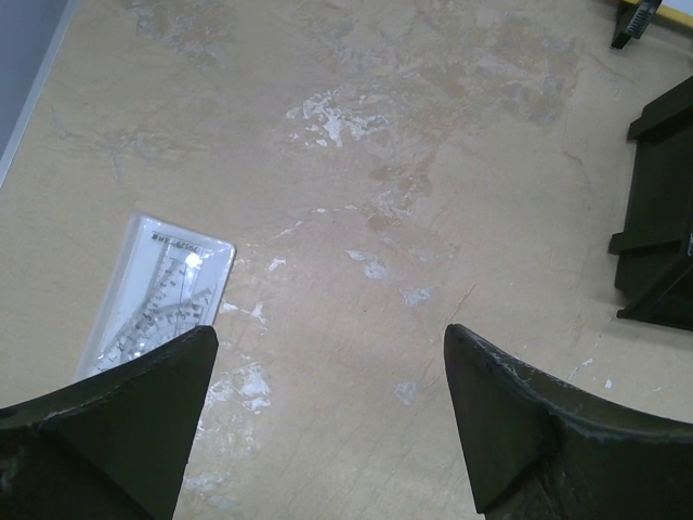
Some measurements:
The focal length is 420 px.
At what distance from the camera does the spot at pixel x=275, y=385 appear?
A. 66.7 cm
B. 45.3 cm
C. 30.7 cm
C.
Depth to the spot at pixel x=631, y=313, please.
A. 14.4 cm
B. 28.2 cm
B.
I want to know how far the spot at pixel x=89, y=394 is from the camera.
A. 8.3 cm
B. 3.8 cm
A.
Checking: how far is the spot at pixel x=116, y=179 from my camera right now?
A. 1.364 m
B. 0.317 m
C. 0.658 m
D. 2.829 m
B.
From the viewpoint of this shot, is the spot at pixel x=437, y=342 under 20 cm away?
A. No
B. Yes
A.
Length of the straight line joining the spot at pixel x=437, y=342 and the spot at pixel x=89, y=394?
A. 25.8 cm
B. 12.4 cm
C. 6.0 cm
A.
